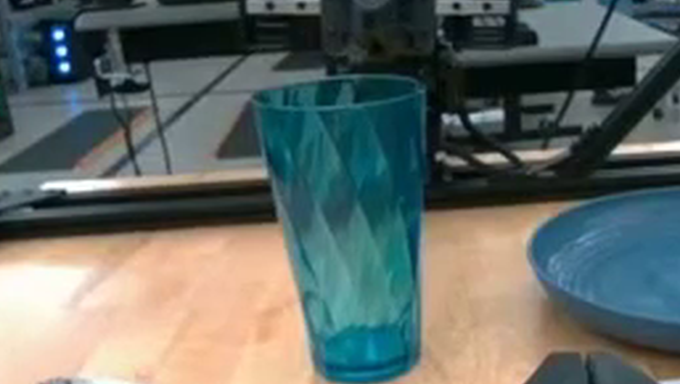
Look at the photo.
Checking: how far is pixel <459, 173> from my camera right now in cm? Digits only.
78.4
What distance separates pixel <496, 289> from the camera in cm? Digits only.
57.7
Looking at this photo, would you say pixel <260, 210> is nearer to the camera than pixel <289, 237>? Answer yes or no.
No
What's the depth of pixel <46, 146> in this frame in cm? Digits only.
495.7
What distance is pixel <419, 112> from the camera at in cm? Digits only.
44.4
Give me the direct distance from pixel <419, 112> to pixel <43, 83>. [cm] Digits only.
633.1
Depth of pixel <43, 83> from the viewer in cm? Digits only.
640.8
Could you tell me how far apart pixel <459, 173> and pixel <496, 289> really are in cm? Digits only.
22.4
